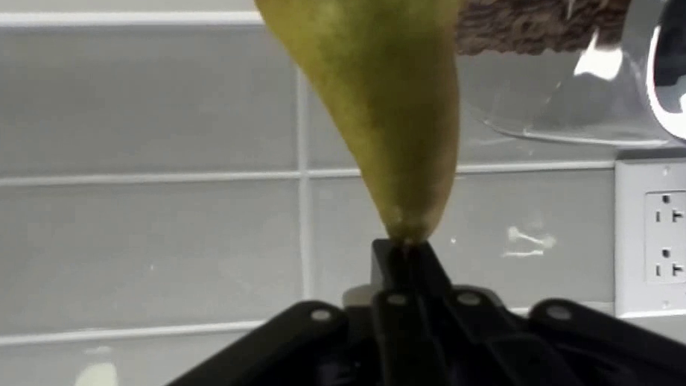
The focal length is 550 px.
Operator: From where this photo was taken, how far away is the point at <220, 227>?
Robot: Seen from the camera, the point at <220, 227> lies at a depth of 369 millimeters.
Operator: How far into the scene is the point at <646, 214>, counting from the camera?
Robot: The image puts the point at <646, 214> at a depth of 410 millimeters.
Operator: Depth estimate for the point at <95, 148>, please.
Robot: From where the picture was taken, the point at <95, 148> is about 354 millimeters away.
